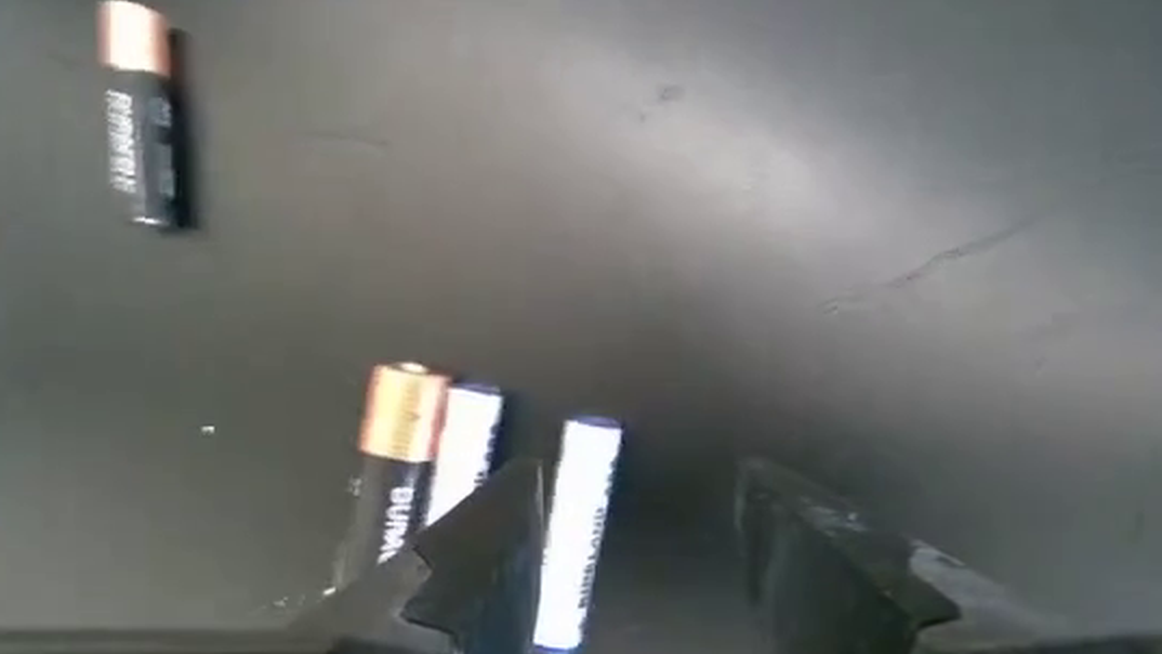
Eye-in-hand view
Q: From the viewpoint of someone facing the lens, which side is the silvery-white battery at column 591, row 438 on when compared to the copper-topped battery at column 410, row 390, left or right?
A: left
Q: The silvery-white battery at column 591, row 438 is not as close as the copper-topped battery at column 410, row 390 to which side edge of the photo, left or right?
A: left
